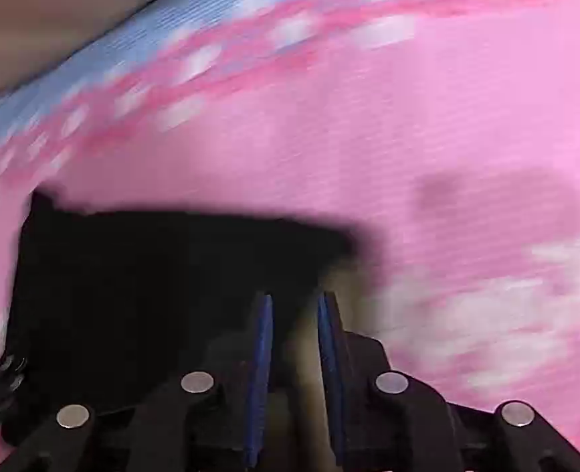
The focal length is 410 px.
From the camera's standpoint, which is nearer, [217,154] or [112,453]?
[112,453]

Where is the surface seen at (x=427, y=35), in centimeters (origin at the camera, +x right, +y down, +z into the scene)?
(8.7, -12.6, 23.1)

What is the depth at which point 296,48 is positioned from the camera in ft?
0.92

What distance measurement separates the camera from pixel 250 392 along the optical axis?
83 millimetres

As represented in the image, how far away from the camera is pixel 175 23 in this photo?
0.37 metres

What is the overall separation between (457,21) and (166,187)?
0.760 feet

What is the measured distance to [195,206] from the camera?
0.898 ft

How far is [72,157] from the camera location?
1.250 feet

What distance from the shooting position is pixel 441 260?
190 mm

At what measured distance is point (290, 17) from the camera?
29.5 centimetres

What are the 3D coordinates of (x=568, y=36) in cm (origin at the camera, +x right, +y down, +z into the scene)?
(16.6, -11.4, 18.5)

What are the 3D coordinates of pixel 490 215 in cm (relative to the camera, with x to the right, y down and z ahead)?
(9.7, -0.8, 18.5)

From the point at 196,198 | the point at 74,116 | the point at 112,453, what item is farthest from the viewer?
the point at 74,116

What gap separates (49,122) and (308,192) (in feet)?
1.28

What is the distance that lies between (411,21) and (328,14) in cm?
6.8

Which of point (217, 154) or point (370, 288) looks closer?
point (370, 288)

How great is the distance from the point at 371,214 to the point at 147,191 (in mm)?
177

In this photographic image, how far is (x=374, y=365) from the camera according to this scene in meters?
0.09

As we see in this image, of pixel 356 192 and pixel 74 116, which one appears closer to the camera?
pixel 356 192

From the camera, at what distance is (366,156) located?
22.6 cm

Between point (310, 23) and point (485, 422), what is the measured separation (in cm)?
28.9

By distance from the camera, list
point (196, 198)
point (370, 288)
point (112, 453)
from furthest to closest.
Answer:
point (196, 198), point (370, 288), point (112, 453)

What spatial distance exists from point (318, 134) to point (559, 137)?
0.460 feet
